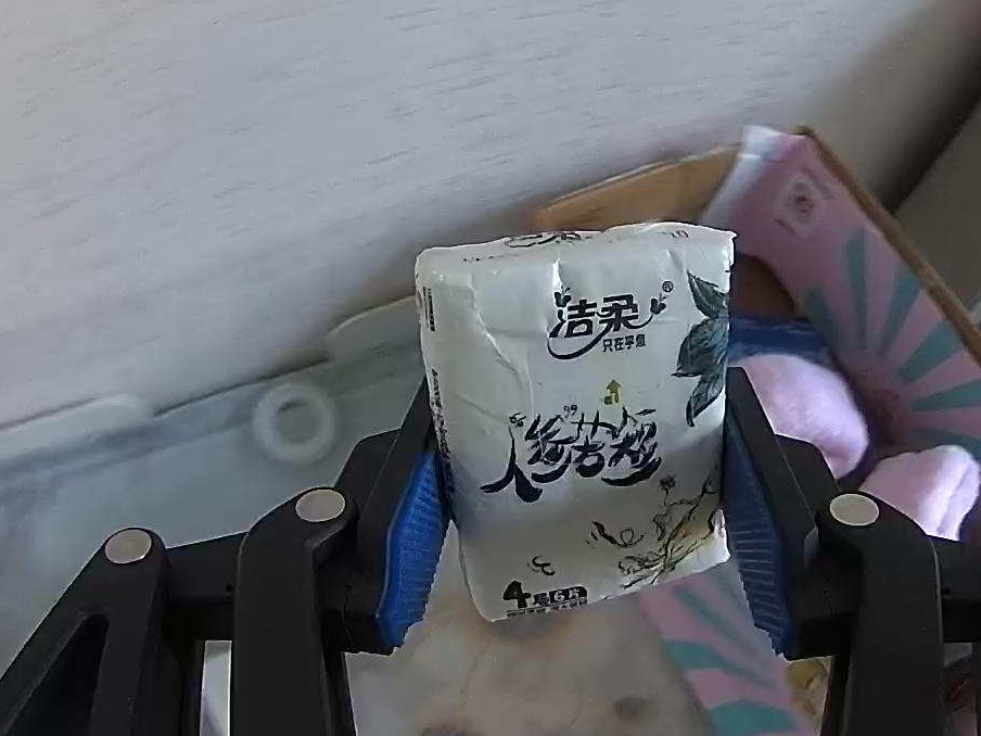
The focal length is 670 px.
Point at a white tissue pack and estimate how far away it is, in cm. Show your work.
Location: (576, 418)
Edges: (436, 437), (722, 402)
Size in pixels = √((722 − 436)² + (437 − 402)²) = 288 px
Actual size ≈ 4.5 cm
Distance = focal length × actual size ÷ size in pixels = 670 × 4.5 ÷ 288 = 10.5 cm
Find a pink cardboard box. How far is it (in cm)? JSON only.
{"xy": [902, 309], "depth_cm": 32.1}
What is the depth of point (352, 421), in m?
0.320
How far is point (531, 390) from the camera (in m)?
0.097
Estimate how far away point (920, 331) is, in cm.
31.5
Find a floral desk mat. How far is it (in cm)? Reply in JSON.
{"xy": [544, 733], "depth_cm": 25.4}
